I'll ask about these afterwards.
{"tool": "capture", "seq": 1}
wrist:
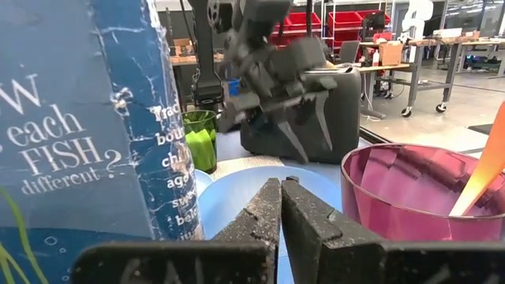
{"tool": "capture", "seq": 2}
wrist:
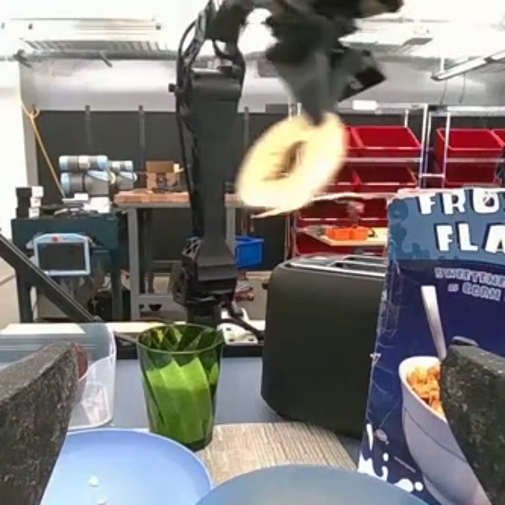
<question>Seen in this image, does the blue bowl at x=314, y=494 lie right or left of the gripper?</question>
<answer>Right</answer>
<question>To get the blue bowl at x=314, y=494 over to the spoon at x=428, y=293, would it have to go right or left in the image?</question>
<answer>Right</answer>
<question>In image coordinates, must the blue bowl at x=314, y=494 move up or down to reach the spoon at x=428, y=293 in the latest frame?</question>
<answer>Up</answer>
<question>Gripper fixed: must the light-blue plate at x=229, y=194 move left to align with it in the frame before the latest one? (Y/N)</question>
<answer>N</answer>
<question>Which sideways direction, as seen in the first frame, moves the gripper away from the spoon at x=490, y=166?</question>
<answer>Left</answer>
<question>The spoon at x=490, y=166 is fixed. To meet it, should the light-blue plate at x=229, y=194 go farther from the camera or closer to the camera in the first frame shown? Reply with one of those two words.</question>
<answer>Closer</answer>
